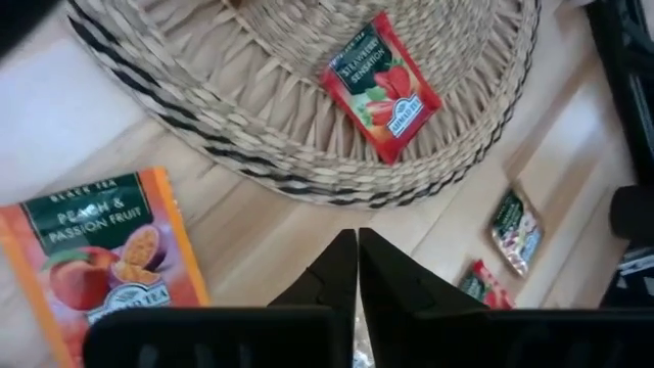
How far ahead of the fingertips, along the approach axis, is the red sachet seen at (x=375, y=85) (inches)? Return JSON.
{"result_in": 4.8}
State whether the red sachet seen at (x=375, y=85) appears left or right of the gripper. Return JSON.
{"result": "right"}
